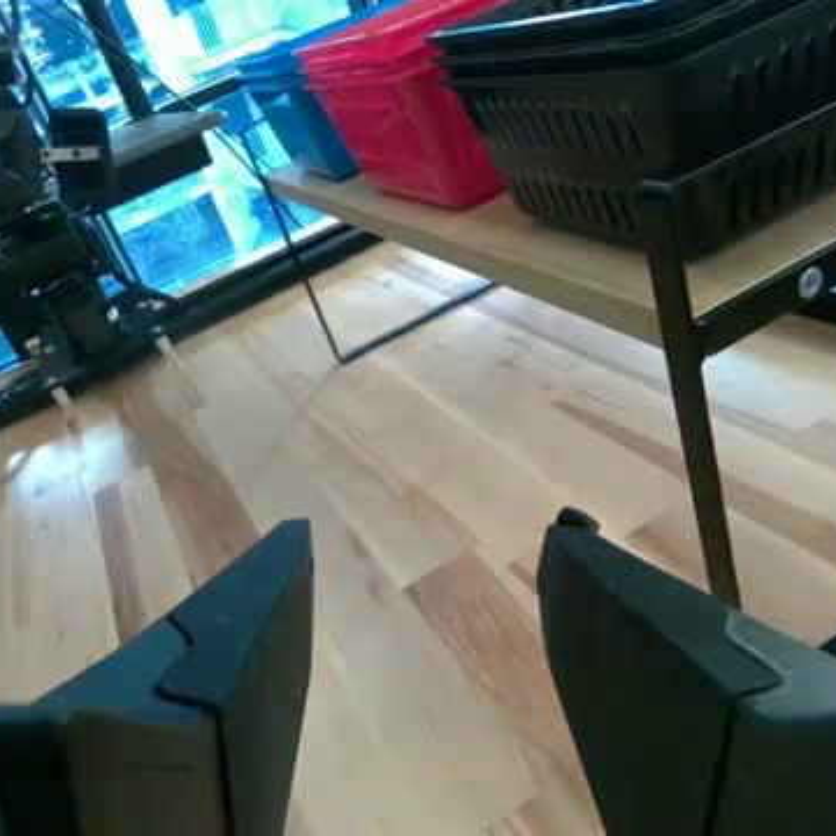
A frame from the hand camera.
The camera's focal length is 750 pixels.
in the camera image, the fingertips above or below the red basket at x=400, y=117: Below
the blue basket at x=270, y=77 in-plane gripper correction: Left: 0.060 m, then up: 0.088 m
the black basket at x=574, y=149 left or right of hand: Right
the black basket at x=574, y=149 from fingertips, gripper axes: Right: 0.048 m, then up: 0.053 m, then forward: 0.121 m
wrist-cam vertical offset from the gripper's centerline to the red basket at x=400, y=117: Up: 0.064 m
